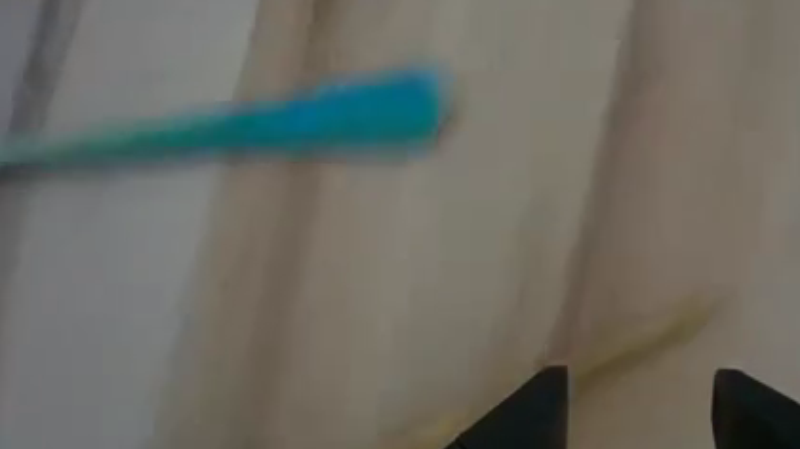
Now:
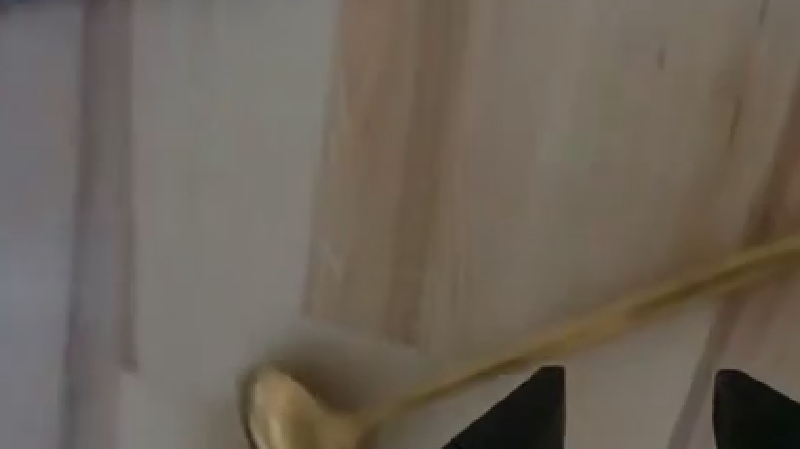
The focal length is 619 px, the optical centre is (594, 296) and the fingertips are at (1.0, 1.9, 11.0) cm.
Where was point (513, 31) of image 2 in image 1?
[356, 206]
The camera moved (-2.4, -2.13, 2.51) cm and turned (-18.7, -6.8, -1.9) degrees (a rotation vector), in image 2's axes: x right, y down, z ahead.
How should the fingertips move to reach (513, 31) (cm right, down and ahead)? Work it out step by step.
In image 1: (356, 206)
Lens distortion: small
Without the rotation = (356, 206) rotated by (18.7, 6.8, 1.9) degrees = (423, -18)
Parallax in x = 423 − 513 = -90 px
Pixels from centre = 423 − 594 = -171 px
Depth = (focal length × move right − pixels from centre × move ahead) / parallax = (619 × (-2.4) − (-171) × 2.51) / (-90) = (-1485.6 − (-429.21)) / (-90) = -1056.39 / (-90) = 11.7 cm
Right of the camera = (x − centre x) × depth / focal length = (513 − 594) × 11.7 / 619 = -1.5 cm
Down from the camera = (y − centre y) × depth / focal length = (31 − 296) × 11.7 / 619 = -5.0 cm
From the fingertips = (right, down, depth) − fingertips = (-1.5, -5.0, 11.7) − (1.0, 1.9, 11.0) = (-2.5, -6.9, 0.7) cm
Between the fingers? no
